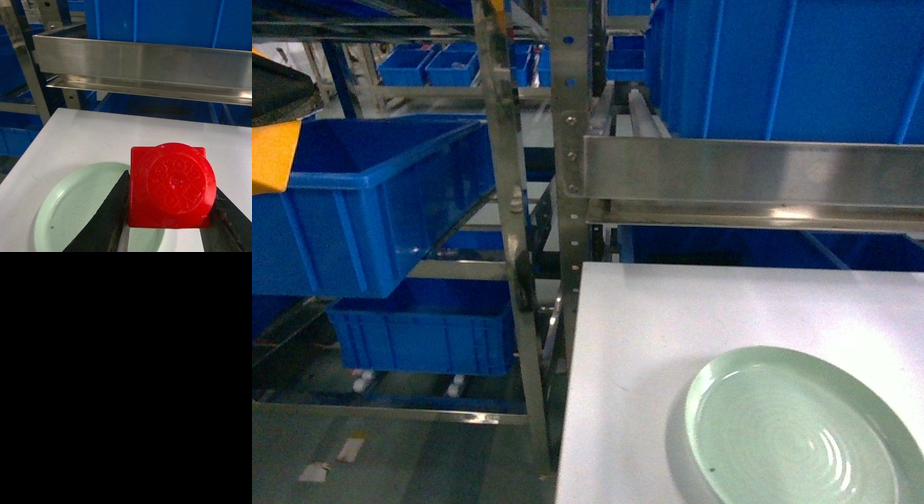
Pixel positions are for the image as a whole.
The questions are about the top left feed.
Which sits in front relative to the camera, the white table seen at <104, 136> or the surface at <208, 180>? The surface at <208, 180> is closer.
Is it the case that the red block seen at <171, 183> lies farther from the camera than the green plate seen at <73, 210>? No
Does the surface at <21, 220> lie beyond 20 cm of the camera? Yes
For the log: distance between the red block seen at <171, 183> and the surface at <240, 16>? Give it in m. About 0.352 m.
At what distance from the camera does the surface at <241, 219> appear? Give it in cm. Its depth is about 6.5 cm.
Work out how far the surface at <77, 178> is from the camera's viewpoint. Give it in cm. Somewhere near 35.7 cm.
